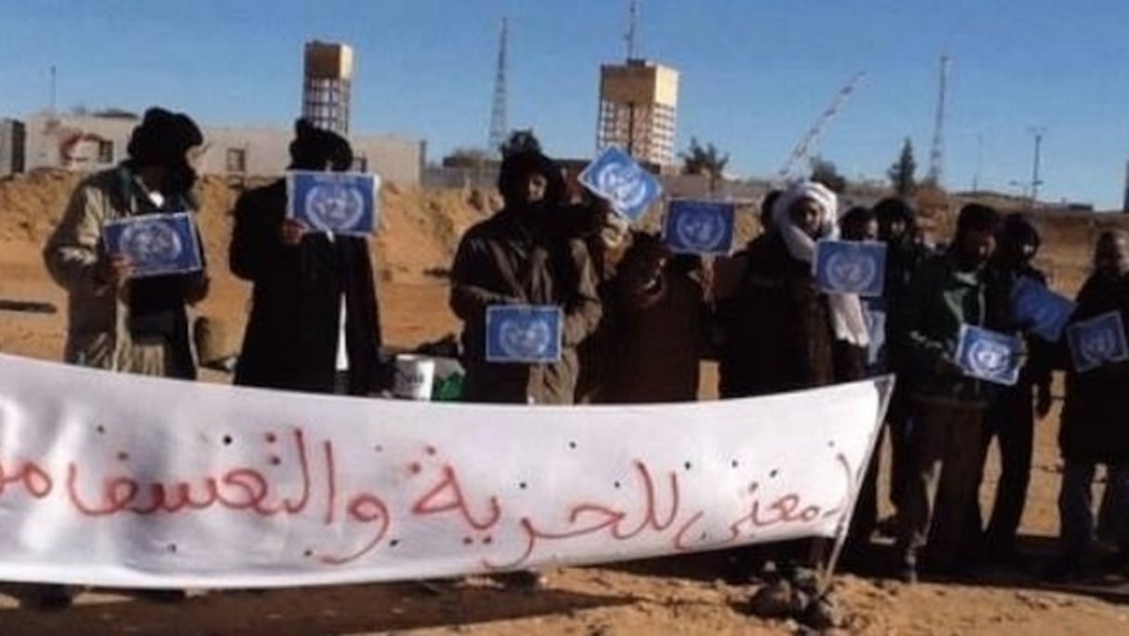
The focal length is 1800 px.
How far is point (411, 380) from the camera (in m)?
9.29
